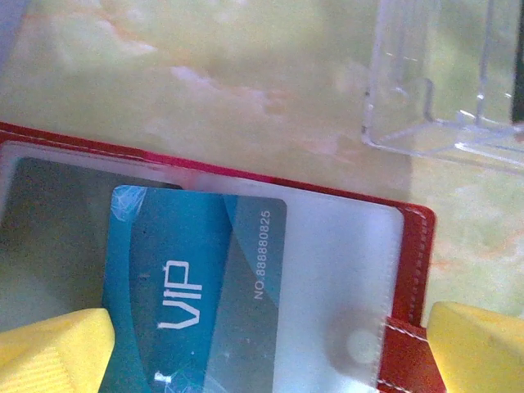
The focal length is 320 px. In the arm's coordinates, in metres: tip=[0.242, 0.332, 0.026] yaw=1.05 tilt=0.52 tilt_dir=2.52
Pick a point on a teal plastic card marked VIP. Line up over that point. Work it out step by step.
Teal plastic card marked VIP: at (191, 286)
Spot straight below the gripper: (270, 321)
Offset right in the picture ≈ -0.022 m
Offset up in the picture ≈ 0.010 m
Picture right, in the arm's axes = (cos(yaw), sin(yaw)) = (cos(1.05), sin(1.05)) = (0.498, 0.867)
Picture up, in the arm's axes = (-sin(yaw), cos(yaw)) = (-0.867, 0.498)
Move = offset right * picture right + offset up * picture up = -0.022 * (0.498, 0.867) + 0.010 * (-0.867, 0.498) = (-0.020, -0.014) m
Goal = tip + move = (0.242, 0.332) + (-0.020, -0.014) = (0.222, 0.318) m
Distance to move = sqrt((-0.020)^2 + (-0.014)^2) = 0.024 m
Already lined up (within 0.02 m)? 0.024 >= 0.02, so no
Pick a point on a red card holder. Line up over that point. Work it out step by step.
Red card holder: at (408, 368)
Spot straight below the gripper: (270, 321)
Offset right in the picture ≈ 0.044 m
Offset up in the picture ≈ -0.019 m
Picture right, in the arm's axes = (cos(yaw), sin(yaw)) = (cos(1.05), sin(1.05)) = (0.498, 0.867)
Picture up, in the arm's axes = (-sin(yaw), cos(yaw)) = (-0.867, 0.498)
Move = offset right * picture right + offset up * picture up = 0.044 * (0.498, 0.867) + (-0.019) * (-0.867, 0.498) = (0.038, 0.029) m
Goal = tip + move = (0.242, 0.332) + (0.038, 0.029) = (0.280, 0.361) m
Distance to move = sqrt(0.038^2 + 0.029^2) = 0.048 m
Already lined up (within 0.02 m)? 0.048 >= 0.02, so no
